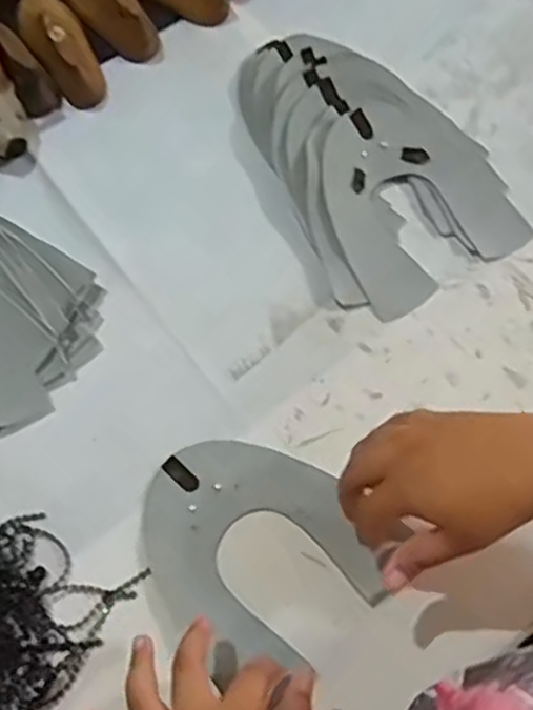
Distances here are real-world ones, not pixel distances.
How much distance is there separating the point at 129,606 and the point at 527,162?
467mm

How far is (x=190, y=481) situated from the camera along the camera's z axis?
1.688 ft

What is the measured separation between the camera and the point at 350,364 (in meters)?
0.549

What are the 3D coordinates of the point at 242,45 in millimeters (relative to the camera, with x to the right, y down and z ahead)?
(-22, -285, 691)

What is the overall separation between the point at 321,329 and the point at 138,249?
0.163m

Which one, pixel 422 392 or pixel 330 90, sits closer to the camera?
pixel 422 392

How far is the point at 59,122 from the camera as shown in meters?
0.656

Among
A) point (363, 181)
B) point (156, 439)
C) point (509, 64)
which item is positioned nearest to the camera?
point (156, 439)

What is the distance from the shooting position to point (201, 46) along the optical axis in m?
0.694

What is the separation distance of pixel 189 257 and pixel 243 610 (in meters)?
0.275

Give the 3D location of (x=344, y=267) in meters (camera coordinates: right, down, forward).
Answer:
(0.060, -0.067, 0.571)

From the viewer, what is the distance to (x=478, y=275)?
0.572m

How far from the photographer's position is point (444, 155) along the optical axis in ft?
2.003

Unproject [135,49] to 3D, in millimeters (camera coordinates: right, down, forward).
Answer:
(-117, -272, 667)

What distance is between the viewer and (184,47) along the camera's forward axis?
69.4cm

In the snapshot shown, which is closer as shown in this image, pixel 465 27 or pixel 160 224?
pixel 160 224

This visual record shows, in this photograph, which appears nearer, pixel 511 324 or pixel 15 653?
pixel 15 653

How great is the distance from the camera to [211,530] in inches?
19.57

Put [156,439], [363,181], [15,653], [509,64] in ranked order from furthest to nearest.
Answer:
[509,64] > [363,181] > [156,439] > [15,653]

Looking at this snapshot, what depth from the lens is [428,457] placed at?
0.399 metres

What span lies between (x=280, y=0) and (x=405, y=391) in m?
0.414

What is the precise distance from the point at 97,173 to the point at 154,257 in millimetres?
98

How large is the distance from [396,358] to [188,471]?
0.173 m
